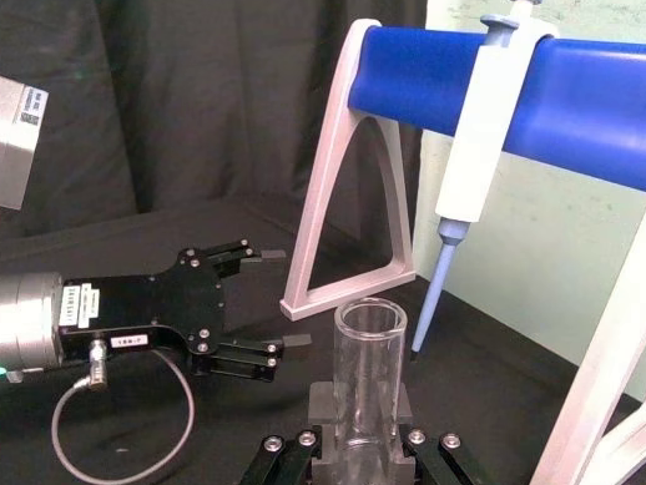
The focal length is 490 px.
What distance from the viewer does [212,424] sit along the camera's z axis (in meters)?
0.369

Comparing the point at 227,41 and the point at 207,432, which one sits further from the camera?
the point at 227,41

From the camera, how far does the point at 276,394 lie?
1.310 feet

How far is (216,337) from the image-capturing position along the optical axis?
0.981 feet

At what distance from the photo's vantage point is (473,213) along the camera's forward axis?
0.305 meters

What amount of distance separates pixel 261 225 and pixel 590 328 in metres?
0.534

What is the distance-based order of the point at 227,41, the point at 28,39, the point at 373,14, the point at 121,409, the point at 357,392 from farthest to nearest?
the point at 373,14
the point at 227,41
the point at 28,39
the point at 121,409
the point at 357,392

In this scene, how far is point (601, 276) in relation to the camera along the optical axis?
0.726 m

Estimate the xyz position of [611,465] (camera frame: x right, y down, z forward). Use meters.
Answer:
(0.192, 0.149, 0.325)

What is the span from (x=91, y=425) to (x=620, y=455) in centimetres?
37.6

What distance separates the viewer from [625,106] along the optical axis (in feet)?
0.817

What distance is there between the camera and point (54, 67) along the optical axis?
0.583m

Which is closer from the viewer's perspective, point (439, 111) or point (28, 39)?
point (439, 111)

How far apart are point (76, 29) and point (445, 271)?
1.731ft

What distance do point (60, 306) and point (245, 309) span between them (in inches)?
9.06

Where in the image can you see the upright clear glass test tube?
(369, 380)

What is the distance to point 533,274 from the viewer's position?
81.8 cm

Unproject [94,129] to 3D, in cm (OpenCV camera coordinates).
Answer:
(-29.9, -14.8, 63.6)
